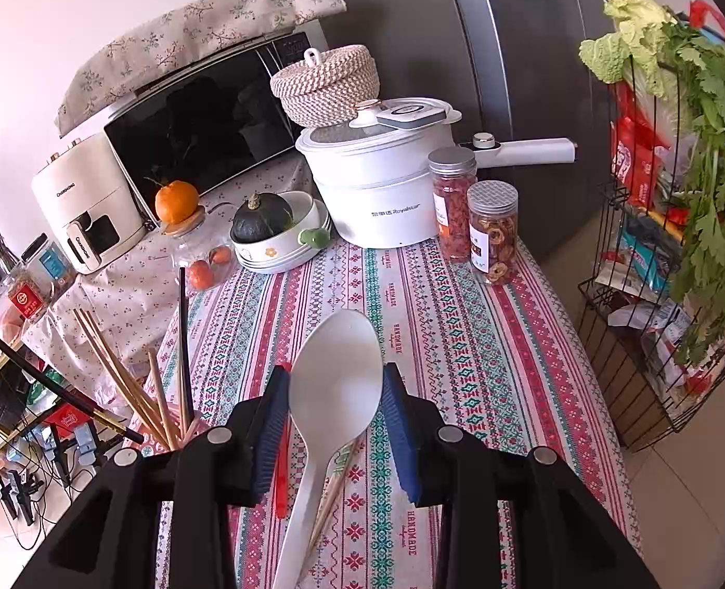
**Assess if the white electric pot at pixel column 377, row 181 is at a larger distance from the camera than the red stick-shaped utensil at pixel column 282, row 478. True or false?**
True.

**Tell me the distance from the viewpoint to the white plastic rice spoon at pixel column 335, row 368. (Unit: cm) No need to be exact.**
12

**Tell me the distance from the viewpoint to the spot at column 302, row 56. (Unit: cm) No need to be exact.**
52

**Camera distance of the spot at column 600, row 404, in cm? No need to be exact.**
24

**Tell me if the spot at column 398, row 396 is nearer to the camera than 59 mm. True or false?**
False.

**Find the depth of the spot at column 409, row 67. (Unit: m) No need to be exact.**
0.57

